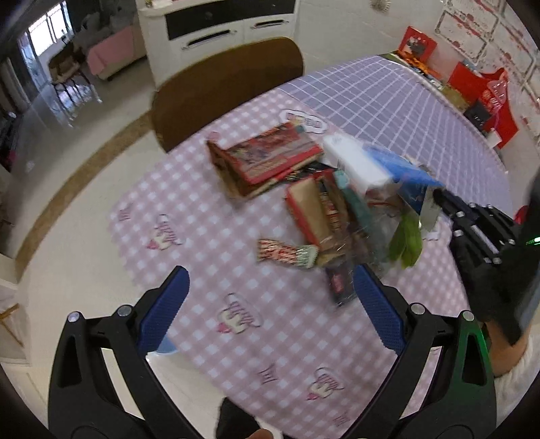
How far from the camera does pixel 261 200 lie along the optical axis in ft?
0.961

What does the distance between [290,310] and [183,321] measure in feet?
0.447

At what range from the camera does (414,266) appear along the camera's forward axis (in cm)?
27.1

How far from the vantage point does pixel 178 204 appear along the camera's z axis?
0.910ft

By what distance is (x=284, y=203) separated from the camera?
11.59 inches

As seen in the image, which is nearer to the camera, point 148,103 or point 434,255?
point 434,255

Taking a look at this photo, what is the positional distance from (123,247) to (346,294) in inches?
12.10

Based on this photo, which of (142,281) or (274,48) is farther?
(274,48)

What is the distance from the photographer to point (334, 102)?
1.339 ft

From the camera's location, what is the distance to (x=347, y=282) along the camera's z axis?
0.758 ft

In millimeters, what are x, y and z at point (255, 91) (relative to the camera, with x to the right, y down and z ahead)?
(-38, -277, 436)

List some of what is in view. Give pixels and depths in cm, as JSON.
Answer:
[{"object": "pink checked tablecloth", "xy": [236, 338], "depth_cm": 21.6}, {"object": "brown chair", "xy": [226, 88], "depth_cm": 38.2}, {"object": "red-and-white candy wrapper", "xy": [284, 253], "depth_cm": 25.7}, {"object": "red printed carton", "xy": [270, 159], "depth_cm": 30.7}, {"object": "dark packet", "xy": [341, 287], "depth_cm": 22.6}]

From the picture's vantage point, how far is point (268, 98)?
0.387 meters

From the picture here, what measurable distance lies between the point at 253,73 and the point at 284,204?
338 mm

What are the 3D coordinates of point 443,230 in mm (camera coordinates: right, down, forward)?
(337, 42, 304)

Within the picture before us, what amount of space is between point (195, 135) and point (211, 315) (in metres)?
0.284

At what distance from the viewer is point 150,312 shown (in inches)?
2.89

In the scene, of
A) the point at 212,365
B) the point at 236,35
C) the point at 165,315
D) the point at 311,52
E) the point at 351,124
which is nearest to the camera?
the point at 165,315
